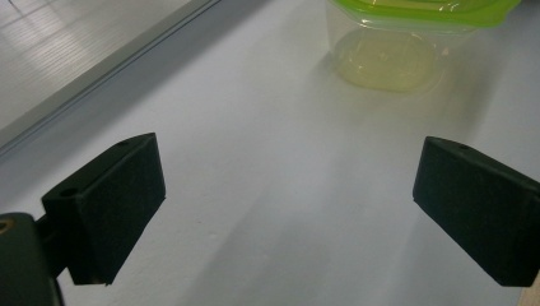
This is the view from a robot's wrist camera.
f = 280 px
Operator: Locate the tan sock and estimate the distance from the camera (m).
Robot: not found
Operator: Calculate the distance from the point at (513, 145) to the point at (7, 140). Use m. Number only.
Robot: 0.305
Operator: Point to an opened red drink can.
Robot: not in the image
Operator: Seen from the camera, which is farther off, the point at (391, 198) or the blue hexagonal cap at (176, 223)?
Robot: not in frame
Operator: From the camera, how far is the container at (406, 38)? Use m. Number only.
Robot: 0.210
